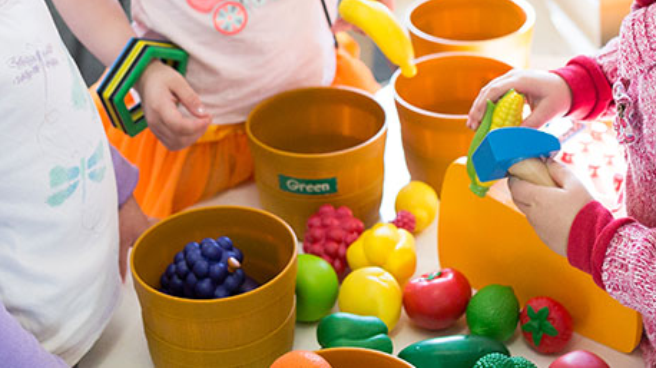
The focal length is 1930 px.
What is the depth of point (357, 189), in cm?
180.7
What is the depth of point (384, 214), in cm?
187.5
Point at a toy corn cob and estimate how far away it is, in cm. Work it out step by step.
Pixel: (492, 123)
Endpoints: (477, 195), (513, 89)
Span in the image = sqrt((513 - 477)**2 + (195 - 89)**2) = 112 px
True span ~ 9.9 cm
Depth = focal length * true span / span in the image = 1930 * 9.9 / 112 = 170.6 cm
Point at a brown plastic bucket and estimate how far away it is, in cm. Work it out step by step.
Pixel: (318, 152)
Endpoints: (247, 125), (383, 178)
Span in the image = sqrt((383 - 247)**2 + (178 - 125)**2) = 146 px
True span ~ 13.8 cm
Depth = focal length * true span / span in the image = 1930 * 13.8 / 146 = 182.4 cm
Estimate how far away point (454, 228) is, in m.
1.76
